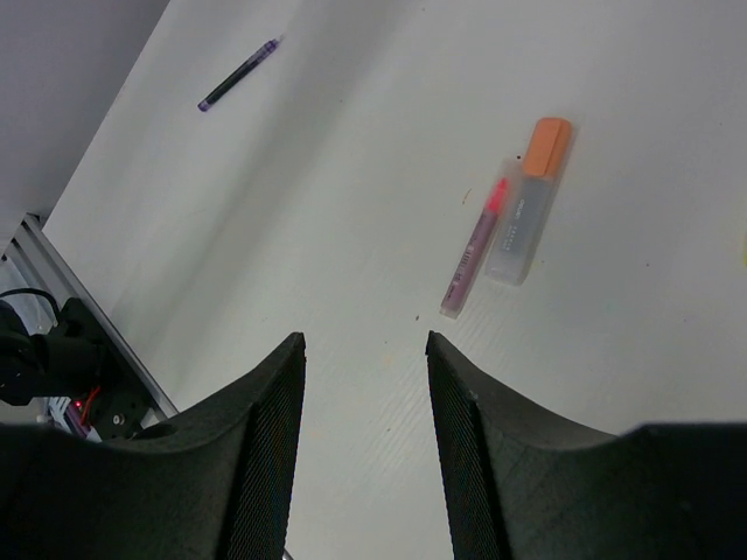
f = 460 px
Direction to move the gripper sideways, away from the purple pen at (458, 292): left.
The correct sideways move for the gripper to line up with the orange-capped marker at (515, 245) is to the right.
